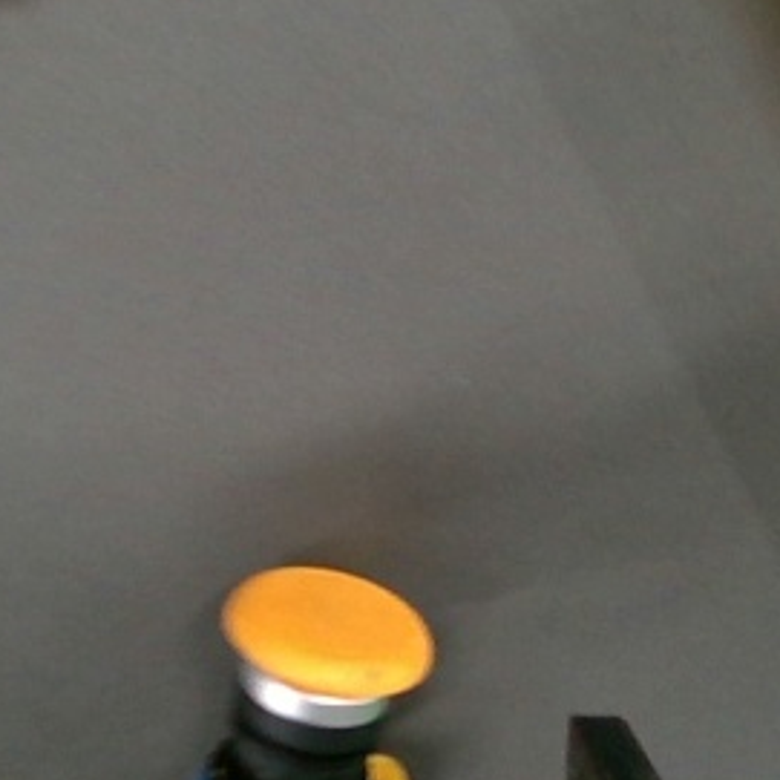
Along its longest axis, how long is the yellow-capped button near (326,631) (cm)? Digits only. 4.0
